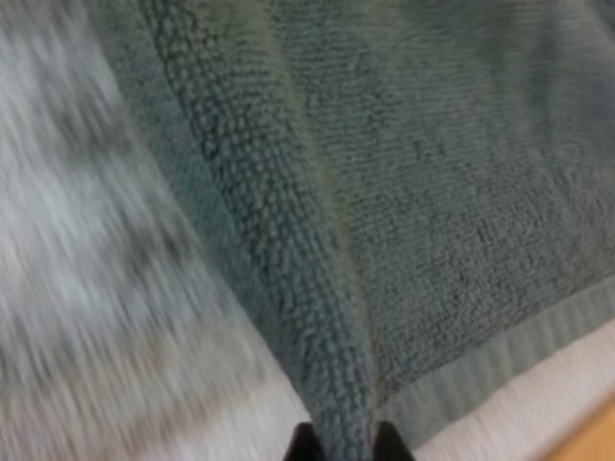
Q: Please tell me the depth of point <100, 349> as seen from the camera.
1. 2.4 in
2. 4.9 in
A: 2.
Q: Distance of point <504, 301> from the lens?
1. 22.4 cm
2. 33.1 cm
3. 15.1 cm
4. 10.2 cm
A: 3.
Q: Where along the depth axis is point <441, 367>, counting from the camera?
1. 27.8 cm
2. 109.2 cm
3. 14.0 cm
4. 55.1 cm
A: 3.
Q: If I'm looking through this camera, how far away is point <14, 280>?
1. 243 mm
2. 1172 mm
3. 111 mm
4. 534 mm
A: 3.
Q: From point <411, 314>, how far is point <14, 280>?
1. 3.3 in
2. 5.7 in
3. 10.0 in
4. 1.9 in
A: 1.
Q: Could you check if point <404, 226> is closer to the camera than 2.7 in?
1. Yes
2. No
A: 2.
